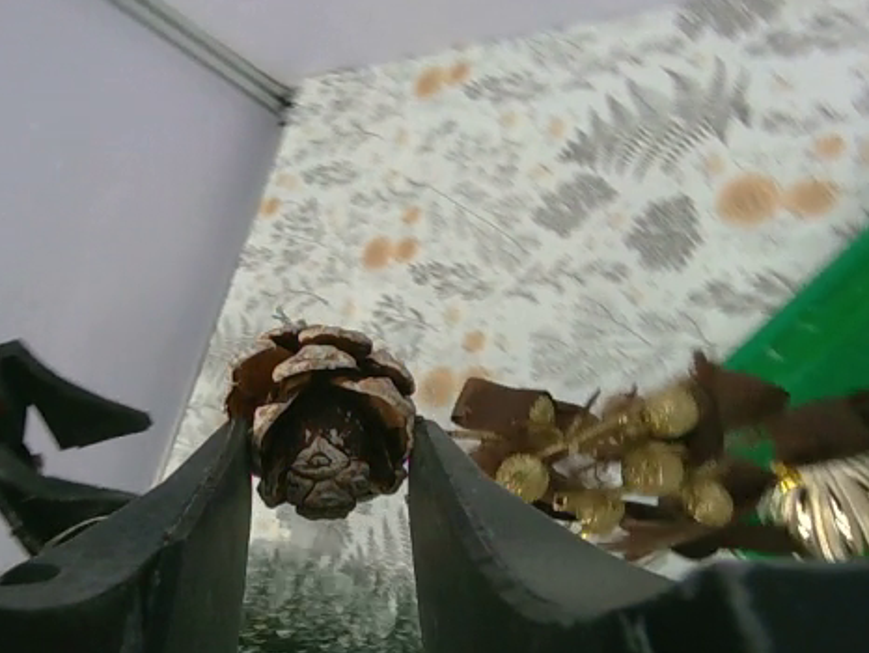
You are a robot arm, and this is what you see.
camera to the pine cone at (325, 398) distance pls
14.2 cm
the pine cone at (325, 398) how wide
3.5 cm
